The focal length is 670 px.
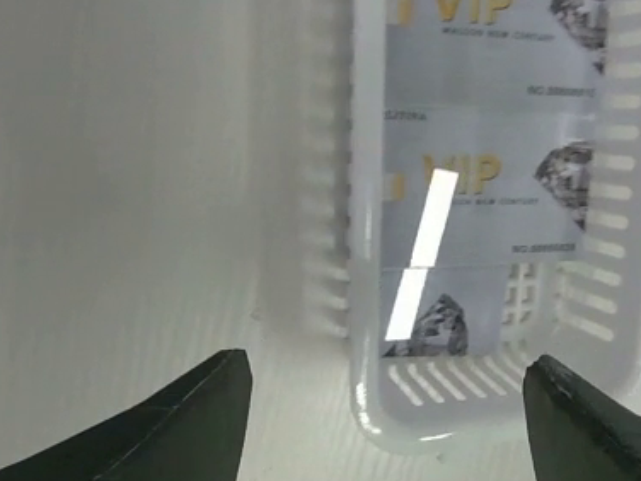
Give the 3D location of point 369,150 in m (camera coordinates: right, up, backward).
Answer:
(0.015, 0.027, -0.209)

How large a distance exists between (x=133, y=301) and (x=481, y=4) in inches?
5.51

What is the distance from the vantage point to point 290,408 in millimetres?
218

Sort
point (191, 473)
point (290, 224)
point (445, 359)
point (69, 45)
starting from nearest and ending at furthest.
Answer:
point (191, 473) < point (69, 45) < point (290, 224) < point (445, 359)

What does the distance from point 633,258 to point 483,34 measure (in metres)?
0.10

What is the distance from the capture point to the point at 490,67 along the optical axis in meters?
0.21

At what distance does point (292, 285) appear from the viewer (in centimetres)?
21.1

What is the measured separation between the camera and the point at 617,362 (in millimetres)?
251

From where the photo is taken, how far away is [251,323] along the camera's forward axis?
0.689 ft

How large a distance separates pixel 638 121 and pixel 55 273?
0.20 m

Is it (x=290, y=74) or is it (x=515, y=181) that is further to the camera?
(x=515, y=181)

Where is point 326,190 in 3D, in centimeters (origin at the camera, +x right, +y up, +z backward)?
(0.2, 1.5, -20.9)

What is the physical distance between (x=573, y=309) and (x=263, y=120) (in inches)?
5.24

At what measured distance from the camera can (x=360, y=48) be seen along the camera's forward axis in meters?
0.20

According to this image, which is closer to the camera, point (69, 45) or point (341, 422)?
point (69, 45)

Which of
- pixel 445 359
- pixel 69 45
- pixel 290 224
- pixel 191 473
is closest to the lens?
pixel 191 473

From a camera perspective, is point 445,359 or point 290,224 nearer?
point 290,224

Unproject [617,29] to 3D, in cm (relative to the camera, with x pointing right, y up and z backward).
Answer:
(10.4, 7.3, -22.8)

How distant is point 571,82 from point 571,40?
0.01 metres

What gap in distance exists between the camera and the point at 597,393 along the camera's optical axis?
0.368ft

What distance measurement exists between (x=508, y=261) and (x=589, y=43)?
79mm

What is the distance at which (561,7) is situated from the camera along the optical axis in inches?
8.58

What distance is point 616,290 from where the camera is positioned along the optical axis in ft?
0.81
